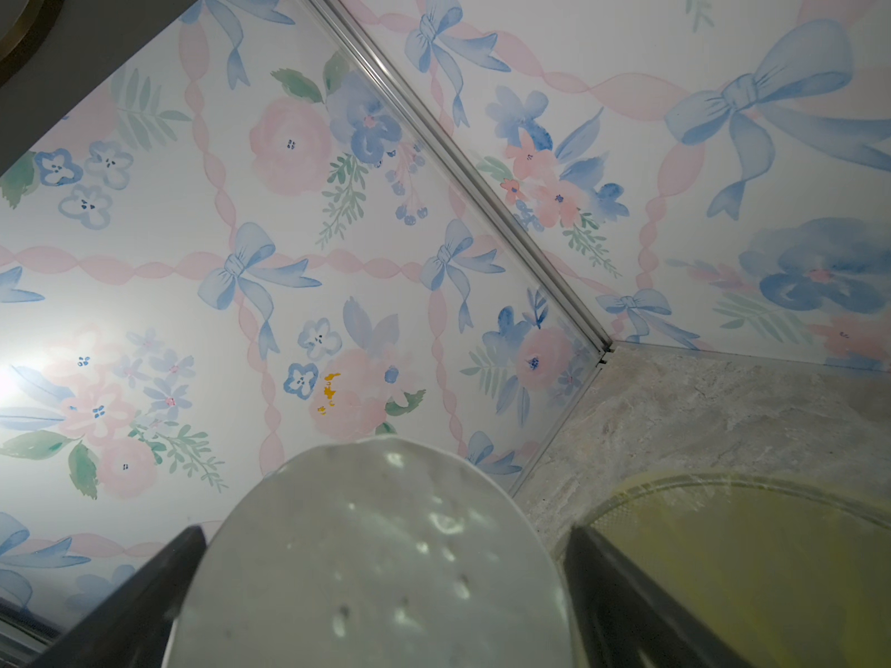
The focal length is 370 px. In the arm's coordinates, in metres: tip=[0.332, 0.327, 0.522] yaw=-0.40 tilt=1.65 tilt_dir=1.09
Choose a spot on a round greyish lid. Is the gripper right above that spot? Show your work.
Round greyish lid: pixel (376, 560)
Spot straight below the gripper: (398, 547)
Gap right in the image: about 0.005 m (as if seen from straight overhead; perspective puts the point's pixel left of the landing spot)
Gap up in the image: about -0.015 m
Image right, in the arm's axes = (cos(yaw), sin(yaw)) = (cos(-0.40), sin(-0.40)) = (0.921, -0.389)
Image up, in the arm's axes = (-sin(yaw), cos(yaw)) = (0.389, 0.921)
Move = gap right * image right + gap up * image up = 0.005 * (0.921, -0.389) + (-0.015) * (0.389, 0.921) = (-0.001, -0.016) m
New position = tip + move = (0.332, 0.327) + (-0.001, -0.016) = (0.331, 0.311) m
Length of the move = sqrt((-0.001)^2 + (-0.016)^2) = 0.016 m
Lined up (within 0.02 m)? 0.016 < 0.02, so yes
